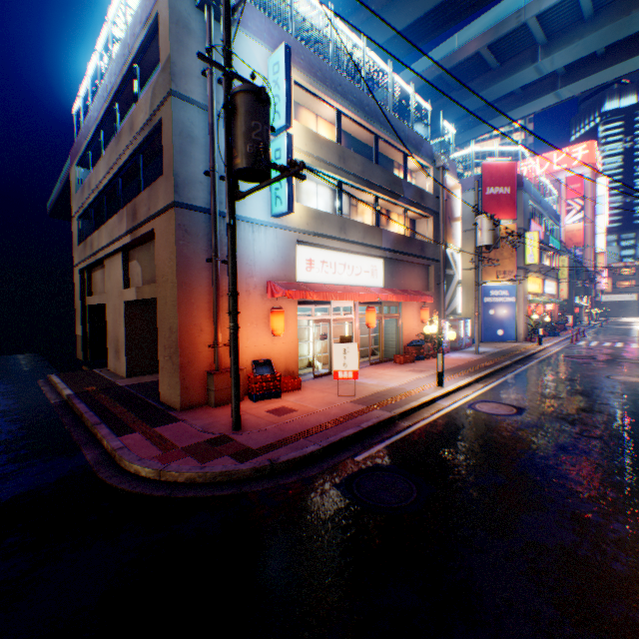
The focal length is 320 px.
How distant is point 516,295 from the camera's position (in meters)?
24.7

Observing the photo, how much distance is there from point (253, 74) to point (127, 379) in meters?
11.9

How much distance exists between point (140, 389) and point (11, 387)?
20.8 feet

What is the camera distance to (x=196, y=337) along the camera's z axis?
923 cm

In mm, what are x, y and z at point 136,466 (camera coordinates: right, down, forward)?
(-3356, 2697, 5852)

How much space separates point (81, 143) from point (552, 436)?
24.5 m

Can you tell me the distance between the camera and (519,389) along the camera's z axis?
11.4 meters

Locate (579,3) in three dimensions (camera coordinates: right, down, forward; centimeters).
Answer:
(1869, -2270, 2295)

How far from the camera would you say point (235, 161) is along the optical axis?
6449 mm

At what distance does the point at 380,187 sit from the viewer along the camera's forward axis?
15766 millimetres

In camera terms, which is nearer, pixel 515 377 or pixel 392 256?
pixel 515 377

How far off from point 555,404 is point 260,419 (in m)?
8.74

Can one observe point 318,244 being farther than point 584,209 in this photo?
No

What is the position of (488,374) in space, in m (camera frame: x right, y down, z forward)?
(7.20, 2.36, 13.59)

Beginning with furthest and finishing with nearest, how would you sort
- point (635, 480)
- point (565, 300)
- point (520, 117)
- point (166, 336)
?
1. point (565, 300)
2. point (520, 117)
3. point (166, 336)
4. point (635, 480)

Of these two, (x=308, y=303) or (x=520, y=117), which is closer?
(x=308, y=303)

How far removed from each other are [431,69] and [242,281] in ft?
108

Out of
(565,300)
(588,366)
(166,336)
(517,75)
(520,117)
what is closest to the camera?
(166,336)

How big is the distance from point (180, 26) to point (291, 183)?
16.2 ft

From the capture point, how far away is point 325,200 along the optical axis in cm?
1452

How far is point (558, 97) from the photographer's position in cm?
3109

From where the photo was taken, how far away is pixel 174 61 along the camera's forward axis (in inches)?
344

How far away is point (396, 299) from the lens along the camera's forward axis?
49.5ft
